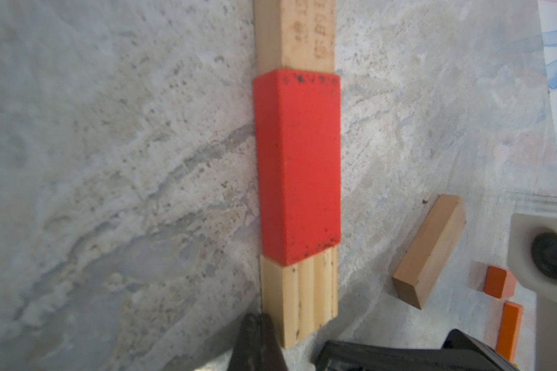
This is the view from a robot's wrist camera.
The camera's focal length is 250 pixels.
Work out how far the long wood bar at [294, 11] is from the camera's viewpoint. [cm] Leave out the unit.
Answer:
7.3
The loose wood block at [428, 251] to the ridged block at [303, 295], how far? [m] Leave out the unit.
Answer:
0.109
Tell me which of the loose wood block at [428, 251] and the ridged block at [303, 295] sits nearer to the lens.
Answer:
ridged block
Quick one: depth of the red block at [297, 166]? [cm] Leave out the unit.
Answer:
8.0
